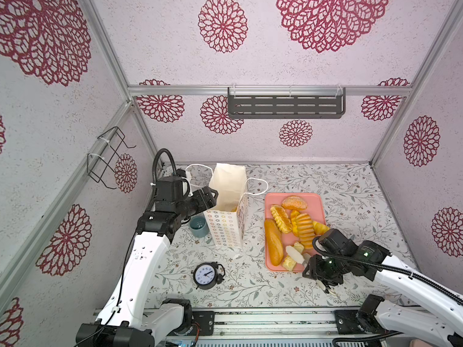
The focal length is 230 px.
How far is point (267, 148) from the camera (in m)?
1.223
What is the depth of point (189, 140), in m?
1.171
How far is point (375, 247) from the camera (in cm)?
54.9
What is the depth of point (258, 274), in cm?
86.0
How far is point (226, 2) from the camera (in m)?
0.736
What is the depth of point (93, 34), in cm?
76.6
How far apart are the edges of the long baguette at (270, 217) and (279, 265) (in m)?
0.193
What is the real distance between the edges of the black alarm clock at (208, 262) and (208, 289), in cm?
9.2
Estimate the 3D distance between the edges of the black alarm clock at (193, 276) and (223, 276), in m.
0.110
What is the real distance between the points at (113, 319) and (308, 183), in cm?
95.5
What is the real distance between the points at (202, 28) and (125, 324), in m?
0.882
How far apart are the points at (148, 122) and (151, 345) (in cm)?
93.9
